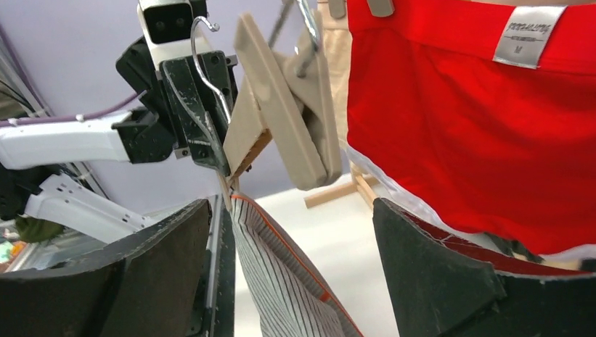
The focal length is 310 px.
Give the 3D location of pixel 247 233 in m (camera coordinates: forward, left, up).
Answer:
(0.181, 0.029, -0.038)

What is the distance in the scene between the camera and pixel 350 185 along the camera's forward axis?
750 millimetres

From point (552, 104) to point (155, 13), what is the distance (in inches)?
12.17

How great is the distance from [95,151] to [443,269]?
455mm

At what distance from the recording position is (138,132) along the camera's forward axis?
0.39 meters

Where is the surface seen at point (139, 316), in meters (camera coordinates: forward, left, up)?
(0.081, 0.041, -0.039)

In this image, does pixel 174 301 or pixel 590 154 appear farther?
pixel 590 154

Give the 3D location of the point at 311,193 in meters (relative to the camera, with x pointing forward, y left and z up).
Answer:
(0.792, -0.033, -0.064)

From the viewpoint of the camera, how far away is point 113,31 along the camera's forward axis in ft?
2.10

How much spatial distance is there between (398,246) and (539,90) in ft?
0.55

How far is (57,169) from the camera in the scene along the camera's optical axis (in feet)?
1.58

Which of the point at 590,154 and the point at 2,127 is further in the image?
the point at 2,127

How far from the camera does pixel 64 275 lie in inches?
2.35

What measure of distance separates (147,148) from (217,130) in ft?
0.56

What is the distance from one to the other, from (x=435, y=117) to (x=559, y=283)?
253 mm

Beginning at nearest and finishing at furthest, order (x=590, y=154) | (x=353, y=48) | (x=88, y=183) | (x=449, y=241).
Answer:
(x=449, y=241)
(x=590, y=154)
(x=353, y=48)
(x=88, y=183)

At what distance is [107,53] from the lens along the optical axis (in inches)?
25.91

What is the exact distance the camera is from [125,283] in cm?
7.4

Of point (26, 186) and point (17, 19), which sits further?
point (17, 19)

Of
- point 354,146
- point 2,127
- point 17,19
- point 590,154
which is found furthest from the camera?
point 17,19

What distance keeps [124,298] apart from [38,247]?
1.07 metres

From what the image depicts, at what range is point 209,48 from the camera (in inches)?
12.27

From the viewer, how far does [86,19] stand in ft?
2.04
